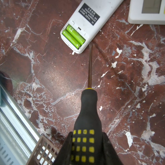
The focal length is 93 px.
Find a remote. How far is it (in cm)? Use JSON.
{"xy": [101, 8], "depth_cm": 15.6}
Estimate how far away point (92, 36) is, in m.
0.166
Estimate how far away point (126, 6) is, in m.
0.164
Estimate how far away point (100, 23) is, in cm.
15.9
